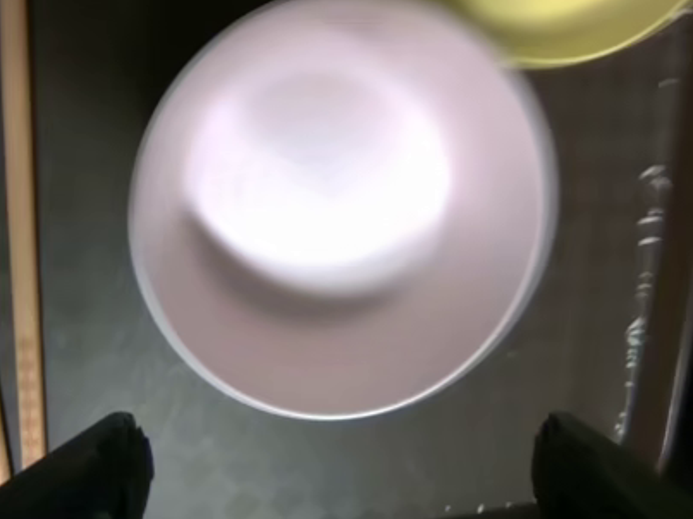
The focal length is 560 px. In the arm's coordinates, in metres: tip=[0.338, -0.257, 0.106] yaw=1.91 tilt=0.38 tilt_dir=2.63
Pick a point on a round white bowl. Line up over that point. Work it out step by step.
Round white bowl: at (337, 195)
Going straight down, the gripper lands at: (245, 290)
Error right in the image: about 0.033 m
Error up in the image: about 0.030 m
Image right, in the arm's axes = (cos(yaw), sin(yaw)) = (cos(1.91), sin(1.91)) = (-0.333, 0.943)
Image up, in the arm's axes = (-sin(yaw), cos(yaw)) = (-0.943, -0.333)
Move = error right * image right + error up * image up = 0.033 * (-0.333, 0.943) + 0.030 * (-0.943, -0.333) = (-0.039, 0.021) m
Target = tip + move = (0.338, -0.257) + (-0.039, 0.021) = (0.299, -0.236) m
Distance to move = sqrt((-0.039)^2 + 0.021^2) = 0.044 m
Lined up to begin with (within 0.02 m)? 0.044 >= 0.02, so no
